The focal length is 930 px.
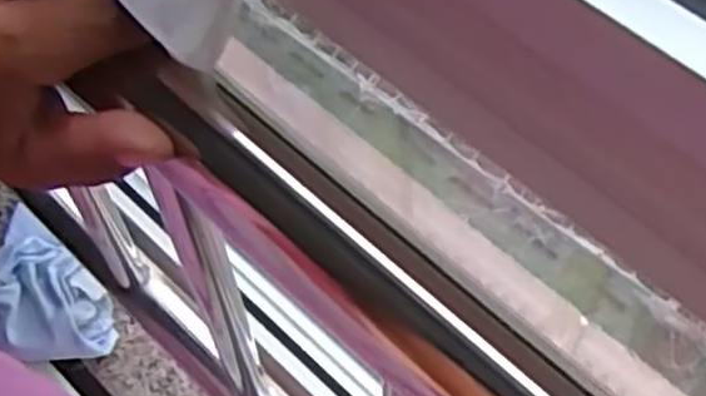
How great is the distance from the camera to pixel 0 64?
10.50 inches

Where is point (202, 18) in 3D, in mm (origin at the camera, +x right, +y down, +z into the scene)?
(-42, -50, 258)

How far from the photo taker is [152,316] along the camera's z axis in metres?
0.65

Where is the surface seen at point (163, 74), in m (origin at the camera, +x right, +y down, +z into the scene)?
(-0.059, -0.039, 0.290)

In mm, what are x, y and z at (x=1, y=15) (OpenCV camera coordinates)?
(-101, -52, 266)

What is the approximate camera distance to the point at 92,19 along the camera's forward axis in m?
0.27

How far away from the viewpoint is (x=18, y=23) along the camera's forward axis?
0.27 m

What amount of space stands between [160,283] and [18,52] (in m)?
0.41

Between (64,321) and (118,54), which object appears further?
(64,321)

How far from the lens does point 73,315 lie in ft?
2.40

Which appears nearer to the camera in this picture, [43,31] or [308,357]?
[43,31]

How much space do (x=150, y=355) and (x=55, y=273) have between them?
0.10 m

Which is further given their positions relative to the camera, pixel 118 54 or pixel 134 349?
pixel 134 349

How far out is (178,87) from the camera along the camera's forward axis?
29.1 centimetres

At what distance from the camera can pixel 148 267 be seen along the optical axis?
0.66 metres

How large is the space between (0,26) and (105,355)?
1.700 feet

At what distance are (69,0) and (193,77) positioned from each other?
4.3cm

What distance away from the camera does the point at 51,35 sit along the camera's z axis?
26.8 cm

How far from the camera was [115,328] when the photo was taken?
76.1 centimetres

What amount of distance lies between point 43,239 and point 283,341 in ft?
0.74

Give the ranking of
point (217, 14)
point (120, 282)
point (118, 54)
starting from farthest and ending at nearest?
point (120, 282), point (118, 54), point (217, 14)

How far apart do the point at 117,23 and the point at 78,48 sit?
0.01 metres

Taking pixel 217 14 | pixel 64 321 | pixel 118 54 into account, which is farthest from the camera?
pixel 64 321
